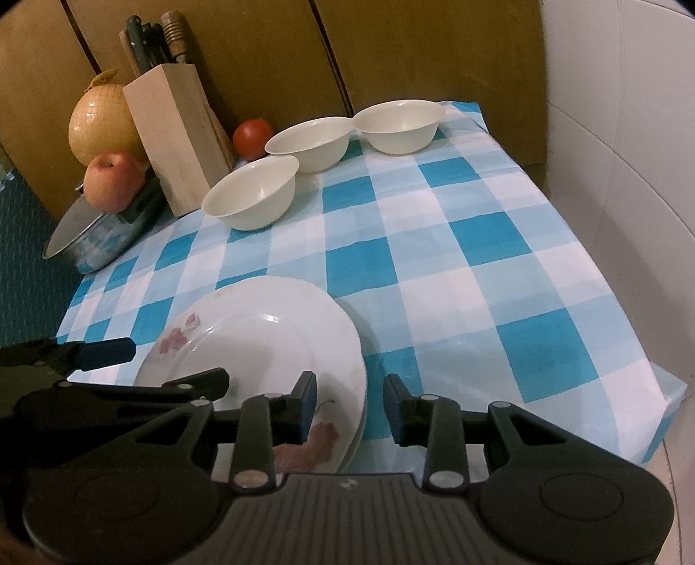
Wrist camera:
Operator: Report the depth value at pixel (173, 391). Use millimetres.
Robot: I'd say 132 millimetres.
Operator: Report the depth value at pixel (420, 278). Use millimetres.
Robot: I'd say 244 millimetres.
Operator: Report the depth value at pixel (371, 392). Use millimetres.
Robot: I'd say 194 millimetres.
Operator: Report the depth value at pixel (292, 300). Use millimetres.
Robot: I'd say 205 millimetres.
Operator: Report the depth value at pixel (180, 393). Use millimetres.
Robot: I'd say 133 millimetres.
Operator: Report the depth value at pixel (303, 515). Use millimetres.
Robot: I'd say 45 millimetres.
